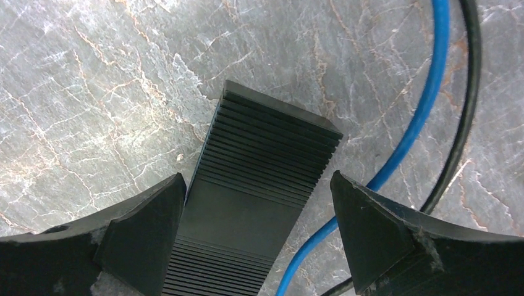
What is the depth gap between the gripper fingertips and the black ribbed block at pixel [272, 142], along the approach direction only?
0.8 cm
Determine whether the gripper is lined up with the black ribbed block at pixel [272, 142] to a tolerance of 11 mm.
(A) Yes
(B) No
B
